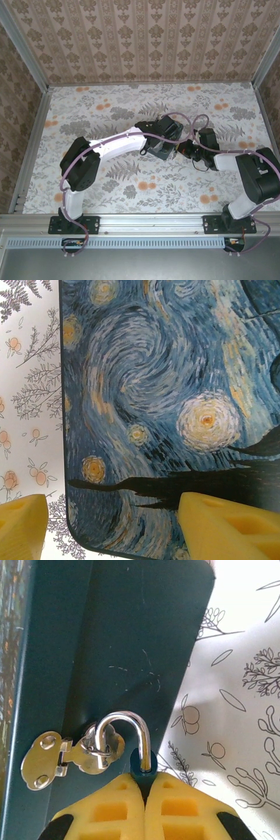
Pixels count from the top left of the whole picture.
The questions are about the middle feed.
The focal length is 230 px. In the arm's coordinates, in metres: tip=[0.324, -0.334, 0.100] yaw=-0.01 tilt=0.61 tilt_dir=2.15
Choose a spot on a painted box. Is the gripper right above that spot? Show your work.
Painted box: pixel (157, 396)
Where the gripper would land: (125, 496)
Offset right in the picture ≈ 0.016 m
Offset up in the picture ≈ 0.044 m
Picture right, in the arm's axes = (cos(yaw), sin(yaw)) = (cos(-0.01), sin(-0.01)) = (1.000, -0.010)
Picture up, in the arm's axes = (-sin(yaw), cos(yaw)) = (0.010, 1.000)
Move = offset right × picture right + offset up × picture up = 0.016 × (1.000, -0.010) + 0.044 × (0.010, 1.000) = (0.016, 0.044) m
Goal = tip + move = (0.324, -0.334) + (0.016, 0.044) = (0.340, -0.290) m
Distance to move = √(0.016² + 0.044²) = 0.047 m
Lined up (within 0.02 m)? 0.047 ≥ 0.02, so no
